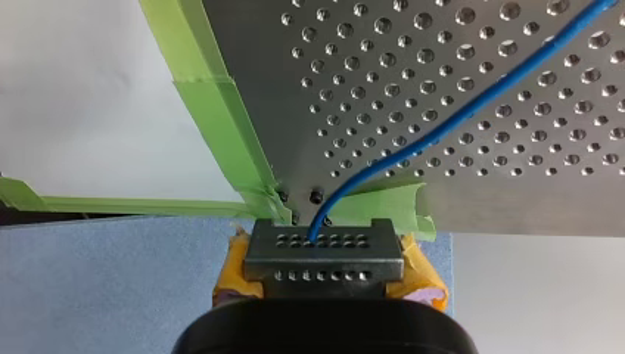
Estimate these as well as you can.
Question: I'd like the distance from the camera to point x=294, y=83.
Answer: 10.9 inches

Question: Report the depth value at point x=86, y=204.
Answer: 18.1 inches

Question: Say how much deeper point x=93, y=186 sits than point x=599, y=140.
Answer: 6.7 inches

